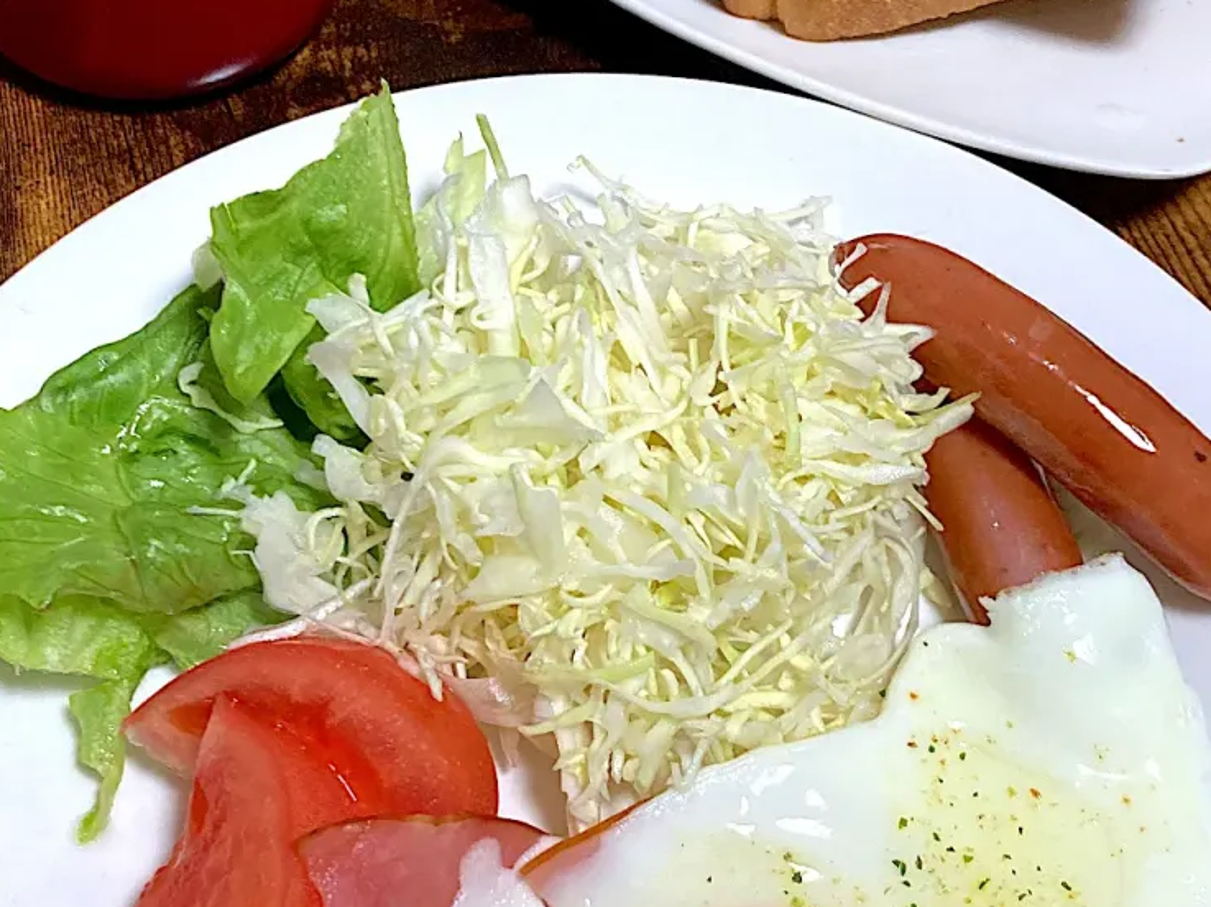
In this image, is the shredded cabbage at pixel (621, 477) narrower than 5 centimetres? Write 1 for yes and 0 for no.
0
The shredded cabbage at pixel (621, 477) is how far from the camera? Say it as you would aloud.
Thirty-nine centimetres
